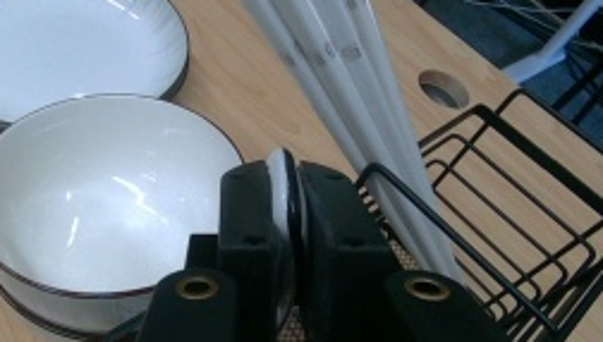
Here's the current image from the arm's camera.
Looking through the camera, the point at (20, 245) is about 207 millimetres away.
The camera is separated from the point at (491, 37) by 1908 millimetres.
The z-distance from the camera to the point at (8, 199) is 207 millimetres.
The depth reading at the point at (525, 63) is 1799 millimetres.
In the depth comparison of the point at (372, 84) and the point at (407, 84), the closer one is the point at (372, 84).
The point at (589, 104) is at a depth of 1573 millimetres.
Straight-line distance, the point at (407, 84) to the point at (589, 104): 1305 millimetres.
